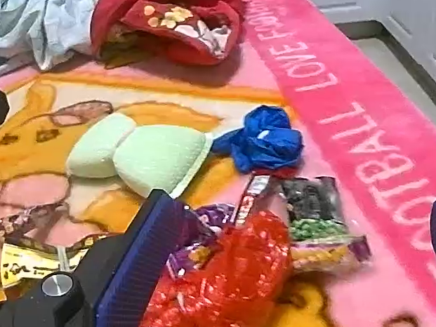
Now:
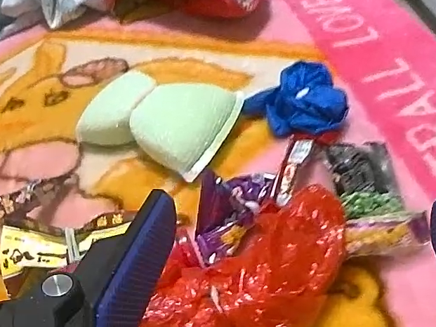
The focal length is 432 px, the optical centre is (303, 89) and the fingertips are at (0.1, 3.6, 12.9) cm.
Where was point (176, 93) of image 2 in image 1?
[154, 133]
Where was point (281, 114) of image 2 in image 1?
[244, 153]
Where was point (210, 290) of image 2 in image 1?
[177, 294]
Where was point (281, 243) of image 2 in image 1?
[235, 257]
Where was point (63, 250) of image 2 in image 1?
[55, 265]
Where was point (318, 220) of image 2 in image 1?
[266, 239]
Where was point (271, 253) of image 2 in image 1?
[227, 266]
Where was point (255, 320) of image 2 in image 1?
[213, 320]
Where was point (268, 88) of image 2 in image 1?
[233, 129]
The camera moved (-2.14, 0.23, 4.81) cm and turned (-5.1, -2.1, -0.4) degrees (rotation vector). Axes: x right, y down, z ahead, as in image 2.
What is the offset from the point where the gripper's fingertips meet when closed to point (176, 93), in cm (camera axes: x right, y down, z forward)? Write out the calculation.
Same point in image 1: (154, 133)
Lens distortion: small
Without the rotation = (154, 133) rotated by (5.1, 2.1, 0.4) degrees = (172, 93)
Parallax in x = 172 − 176 = -4 px, too small to triangulate
Estimated depth ≈ 33.1 cm
Right of the camera ≈ -10.0 cm
Down from the camera ≈ 0.3 cm
From the fingertips = (right, down, depth) − fingertips = (-10.0, 0.3, 33.1) − (0.1, 3.6, 12.9) = (-10.1, -3.3, 20.2) cm
If I closed now, would that point be between the fingertips? no
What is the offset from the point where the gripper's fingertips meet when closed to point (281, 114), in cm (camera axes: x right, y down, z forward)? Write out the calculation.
Same point in image 1: (244, 153)
Lens distortion: small
Without the rotation = (244, 153) rotated by (5.1, 2.1, 0.4) degrees = (260, 114)
Parallax in x = 260 − 281 = -21 px
Pixels from centre = 260 − 303 = -43 px
Depth = (focal length × move right − pixels from centre × move ahead) ÷ parallax = (432 × (-2.14) − (-43) × 4.81) ÷ (-21) = (-924.48 − (-206.83)) ÷ (-21) = -717.65 ÷ (-21) = 34.2 cm
Right of the camera = (x − centre x) × depth ÷ focal length = (281 − 303) × 34.2 ÷ 432 = -1.7 cm
Down from the camera = (y − centre y) × depth ÷ focal length = (114 − 89) × 34.2 ÷ 432 = 2.0 cm
From the fingertips = (right, down, depth) − fingertips = (-1.7, 2.0, 34.2) − (0.1, 3.6, 12.9) = (-1.8, -1.6, 21.3) cm
If I closed now, would that point be between the fingertips? no
